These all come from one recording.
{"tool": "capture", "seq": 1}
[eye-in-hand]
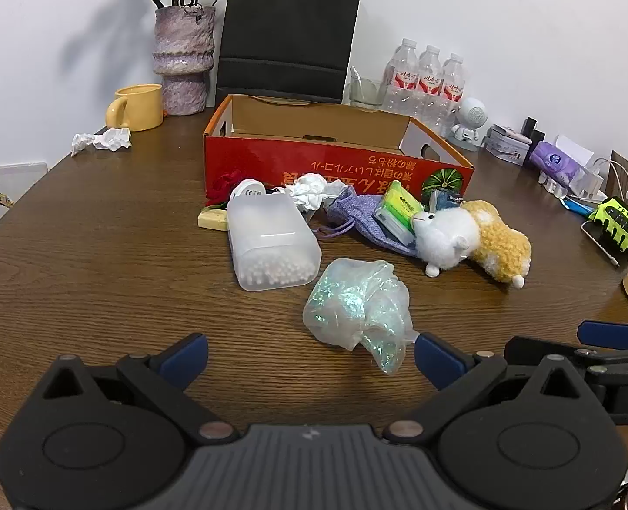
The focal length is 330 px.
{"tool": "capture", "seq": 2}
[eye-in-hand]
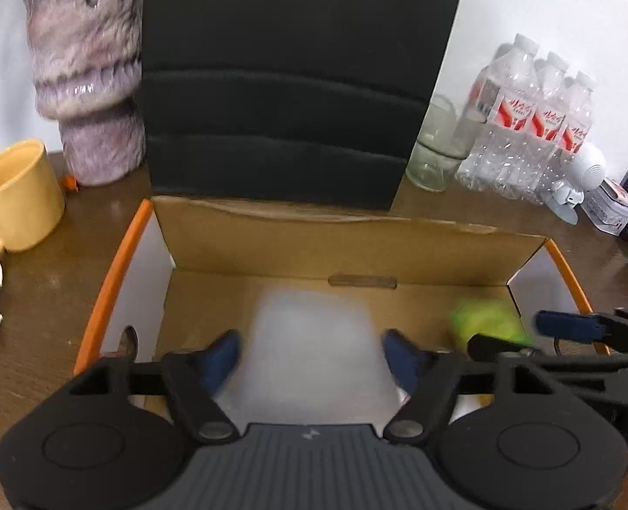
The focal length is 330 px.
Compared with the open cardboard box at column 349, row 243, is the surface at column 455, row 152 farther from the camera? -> yes
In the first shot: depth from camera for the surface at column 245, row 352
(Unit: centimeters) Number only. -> 20.5
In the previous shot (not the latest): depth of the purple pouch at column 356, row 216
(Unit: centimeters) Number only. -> 29.5
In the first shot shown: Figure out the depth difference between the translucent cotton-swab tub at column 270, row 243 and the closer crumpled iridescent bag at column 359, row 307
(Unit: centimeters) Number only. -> 5.1
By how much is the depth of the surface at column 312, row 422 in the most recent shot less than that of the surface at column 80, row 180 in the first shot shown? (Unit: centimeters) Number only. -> 16.7
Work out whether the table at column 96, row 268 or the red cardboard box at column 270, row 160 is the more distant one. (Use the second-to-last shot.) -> red cardboard box
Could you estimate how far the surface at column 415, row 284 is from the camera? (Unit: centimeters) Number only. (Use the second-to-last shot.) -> 28.4
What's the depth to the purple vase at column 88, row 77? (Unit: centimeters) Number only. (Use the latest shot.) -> 20.5
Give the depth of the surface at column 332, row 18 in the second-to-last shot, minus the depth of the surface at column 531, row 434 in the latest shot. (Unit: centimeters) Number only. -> 43.9
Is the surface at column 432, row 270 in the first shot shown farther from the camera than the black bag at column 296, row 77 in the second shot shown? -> yes
